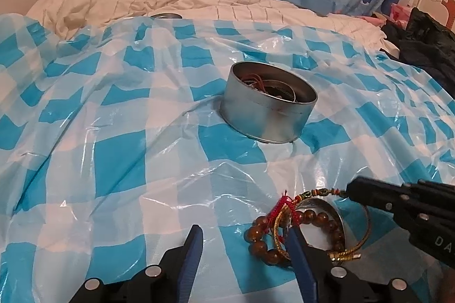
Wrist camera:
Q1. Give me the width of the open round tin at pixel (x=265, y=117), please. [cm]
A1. Approximately 8.9 centimetres

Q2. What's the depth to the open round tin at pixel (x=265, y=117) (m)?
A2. Approximately 0.192 metres

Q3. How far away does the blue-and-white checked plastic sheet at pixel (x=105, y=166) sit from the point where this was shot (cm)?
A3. Approximately 16.4 centimetres

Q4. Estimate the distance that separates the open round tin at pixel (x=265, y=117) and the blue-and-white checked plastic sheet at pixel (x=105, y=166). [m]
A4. Approximately 0.154 metres

